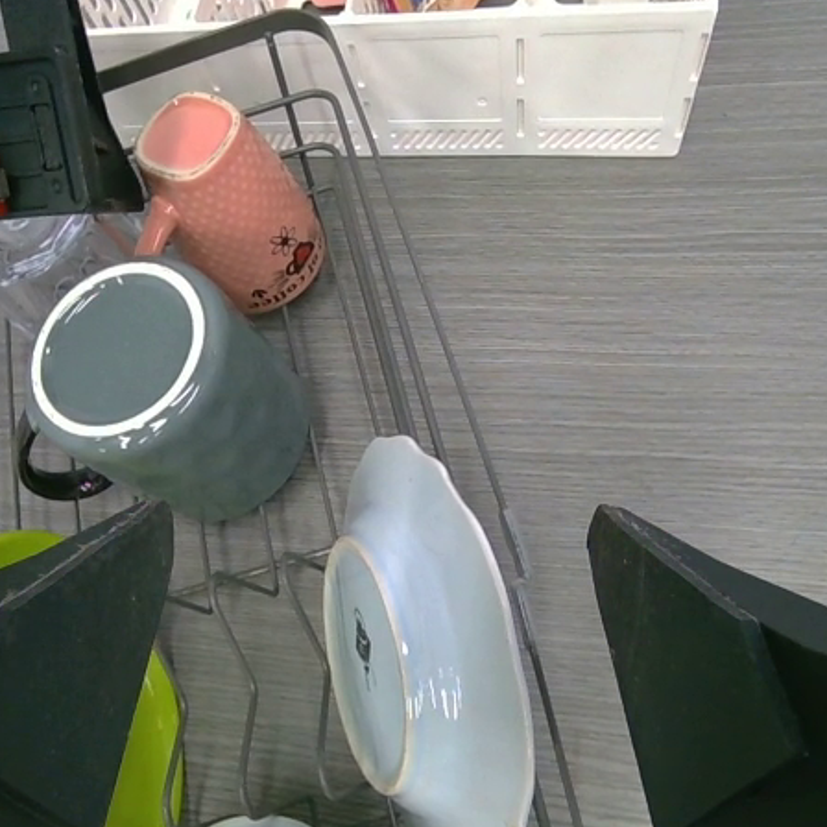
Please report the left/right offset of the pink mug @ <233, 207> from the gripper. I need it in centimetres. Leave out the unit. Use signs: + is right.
-6.3
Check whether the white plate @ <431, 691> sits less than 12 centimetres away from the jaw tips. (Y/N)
Y
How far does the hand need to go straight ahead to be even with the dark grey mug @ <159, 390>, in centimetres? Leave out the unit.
9.2
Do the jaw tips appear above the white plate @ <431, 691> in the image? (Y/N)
Y
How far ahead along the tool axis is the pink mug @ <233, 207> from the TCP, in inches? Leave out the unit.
7.2
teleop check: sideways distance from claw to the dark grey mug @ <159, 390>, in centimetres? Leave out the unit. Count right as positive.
-7.8
